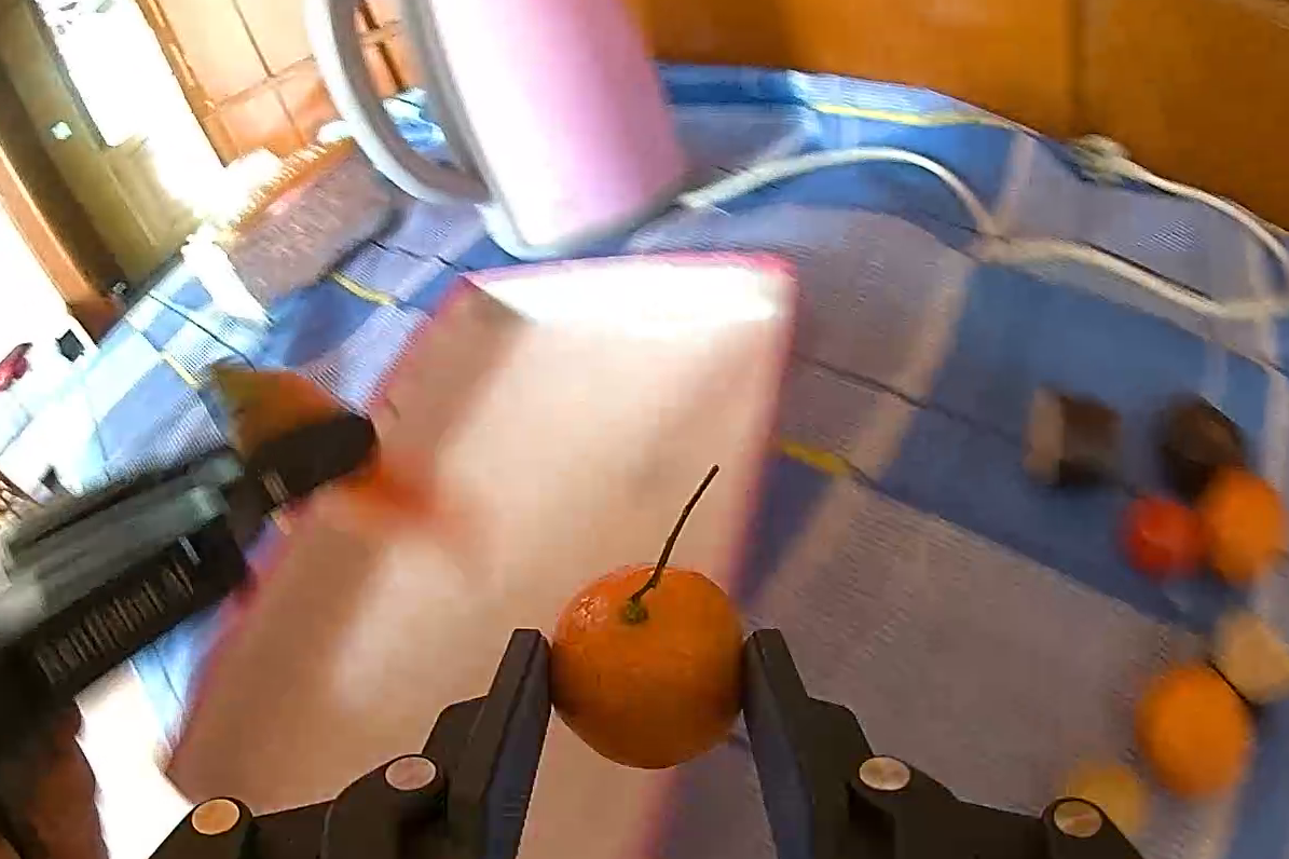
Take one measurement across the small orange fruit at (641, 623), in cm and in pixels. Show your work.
True size: about 3.3 cm
Endpoints: (554, 637), (735, 610)
Apparent size = sqrt((735 - 554)^2 + (637 - 610)^2) = 183 px
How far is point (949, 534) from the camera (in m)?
0.21
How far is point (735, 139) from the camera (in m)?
0.45
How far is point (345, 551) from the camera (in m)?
0.27
